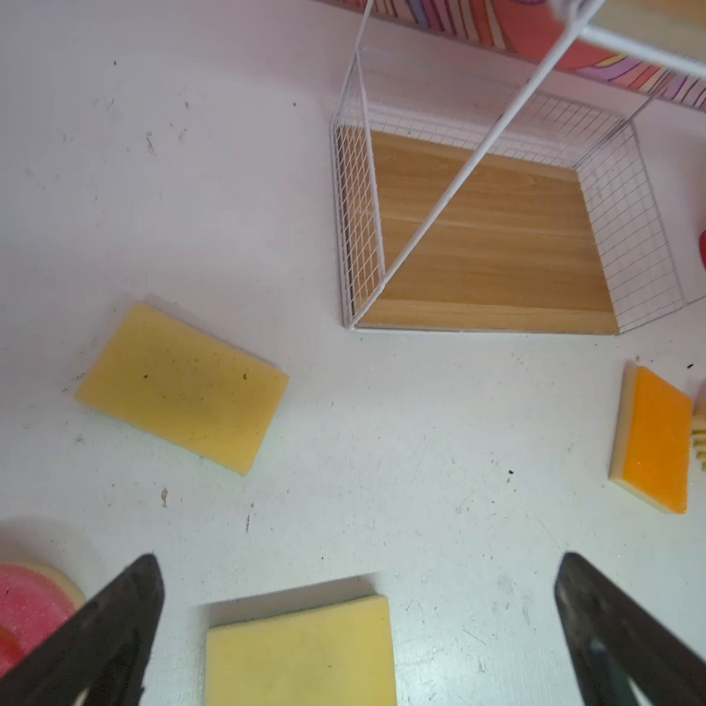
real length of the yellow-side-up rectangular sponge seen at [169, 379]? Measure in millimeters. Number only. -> 114
